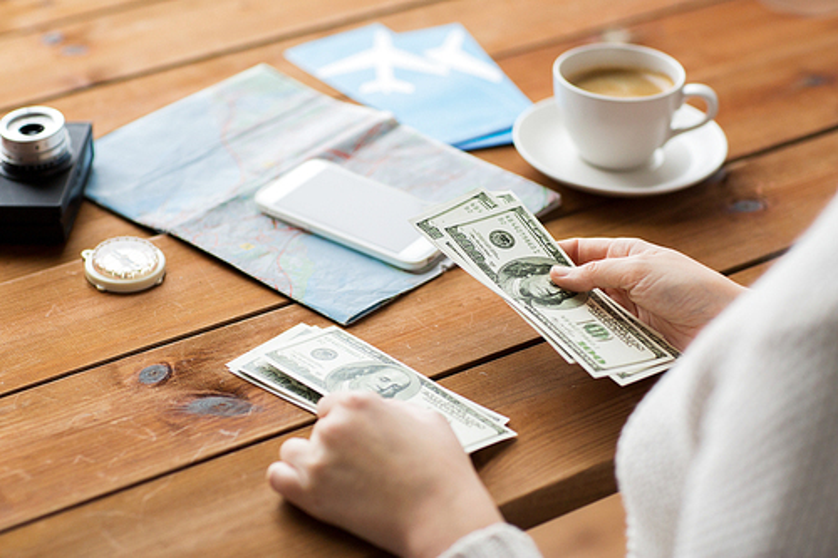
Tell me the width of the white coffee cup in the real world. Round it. I'd say 8 cm.
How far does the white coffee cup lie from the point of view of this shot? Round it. Looks like 78 cm.
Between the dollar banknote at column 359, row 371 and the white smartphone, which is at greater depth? Farther: the white smartphone
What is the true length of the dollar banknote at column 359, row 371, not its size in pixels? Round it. Roughly 16 cm.
